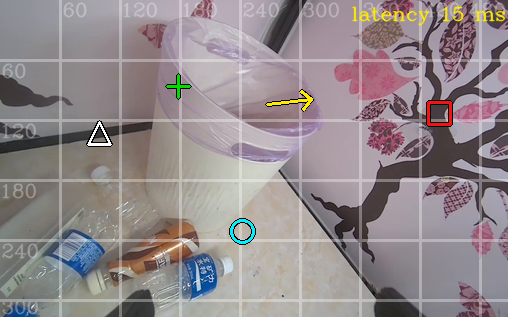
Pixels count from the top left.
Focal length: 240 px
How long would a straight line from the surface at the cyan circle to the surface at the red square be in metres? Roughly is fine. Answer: 0.49 metres
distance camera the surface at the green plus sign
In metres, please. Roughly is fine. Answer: 0.29 metres
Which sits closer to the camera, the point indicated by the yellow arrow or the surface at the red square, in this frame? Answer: the point indicated by the yellow arrow
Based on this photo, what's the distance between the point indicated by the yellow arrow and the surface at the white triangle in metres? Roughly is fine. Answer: 0.46 metres
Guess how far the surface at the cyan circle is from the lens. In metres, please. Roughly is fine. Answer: 0.54 metres
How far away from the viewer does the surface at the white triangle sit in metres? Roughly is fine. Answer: 0.54 metres
